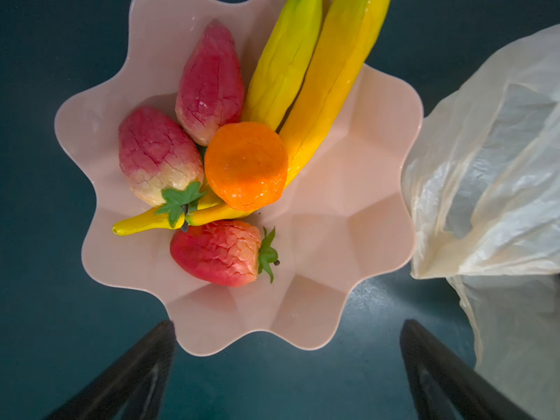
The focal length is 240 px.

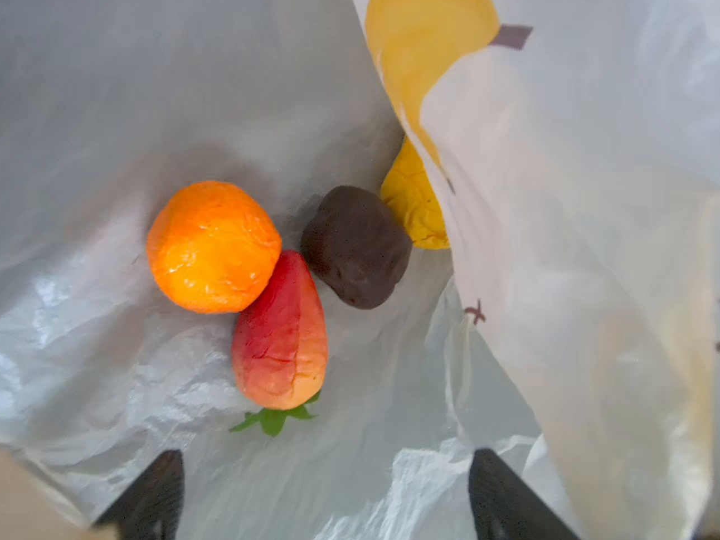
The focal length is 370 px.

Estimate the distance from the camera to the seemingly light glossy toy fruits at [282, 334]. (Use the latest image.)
0.177 m.
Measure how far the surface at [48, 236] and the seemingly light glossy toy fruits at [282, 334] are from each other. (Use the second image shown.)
0.108 m.
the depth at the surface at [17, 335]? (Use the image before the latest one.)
0.269 m.
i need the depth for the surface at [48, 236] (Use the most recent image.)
0.148 m.
